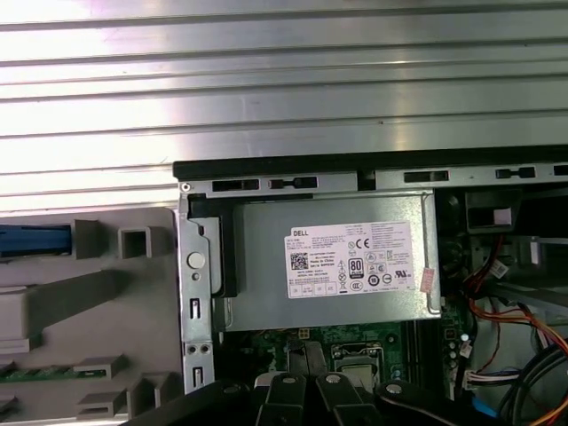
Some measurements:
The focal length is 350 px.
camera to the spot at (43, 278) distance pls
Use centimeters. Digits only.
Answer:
35.3
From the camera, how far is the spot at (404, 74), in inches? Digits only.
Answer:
14.9
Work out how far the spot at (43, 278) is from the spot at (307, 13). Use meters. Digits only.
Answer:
0.392
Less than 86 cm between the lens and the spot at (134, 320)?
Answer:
Yes.
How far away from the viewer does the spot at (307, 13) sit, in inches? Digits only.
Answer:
14.9
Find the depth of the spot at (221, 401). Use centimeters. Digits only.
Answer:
9.6
